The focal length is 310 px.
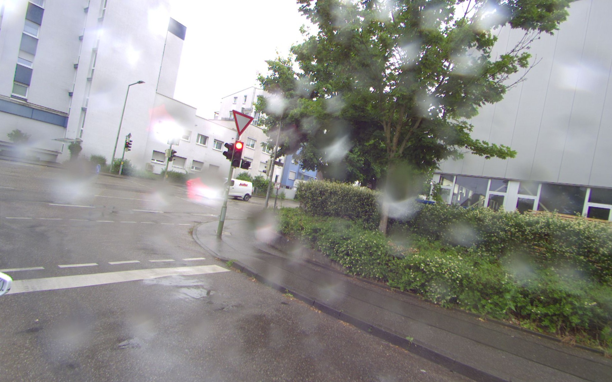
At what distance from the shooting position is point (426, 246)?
271 inches

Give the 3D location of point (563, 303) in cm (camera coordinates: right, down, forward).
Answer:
(379, 149, 466)

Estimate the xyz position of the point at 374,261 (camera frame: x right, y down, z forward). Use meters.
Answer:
(1.42, 1.28, 6.71)

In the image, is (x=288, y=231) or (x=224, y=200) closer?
(x=288, y=231)

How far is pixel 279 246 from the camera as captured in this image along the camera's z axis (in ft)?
30.0

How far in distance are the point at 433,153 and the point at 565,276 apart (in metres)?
3.69

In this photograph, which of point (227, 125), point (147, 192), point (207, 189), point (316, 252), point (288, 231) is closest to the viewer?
point (316, 252)

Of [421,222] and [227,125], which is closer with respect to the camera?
[421,222]

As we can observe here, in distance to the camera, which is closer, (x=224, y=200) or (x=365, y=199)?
(x=365, y=199)

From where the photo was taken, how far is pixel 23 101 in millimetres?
29192

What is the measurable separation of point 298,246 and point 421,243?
3012mm

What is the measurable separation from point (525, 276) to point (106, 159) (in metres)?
35.1

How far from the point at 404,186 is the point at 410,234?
17.1 metres

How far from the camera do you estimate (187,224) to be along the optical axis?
12.6m

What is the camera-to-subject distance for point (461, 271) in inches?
213

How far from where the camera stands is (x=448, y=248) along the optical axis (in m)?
6.96

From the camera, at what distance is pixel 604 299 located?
4584 mm

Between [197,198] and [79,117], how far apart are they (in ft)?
51.8

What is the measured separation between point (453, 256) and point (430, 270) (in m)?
0.93

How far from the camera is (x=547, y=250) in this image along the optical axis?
6.06m

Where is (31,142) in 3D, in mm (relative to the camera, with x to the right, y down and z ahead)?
(-26443, -5272, 30174)

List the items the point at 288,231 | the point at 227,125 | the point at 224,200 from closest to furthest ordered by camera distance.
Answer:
the point at 288,231 → the point at 224,200 → the point at 227,125

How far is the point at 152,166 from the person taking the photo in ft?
114
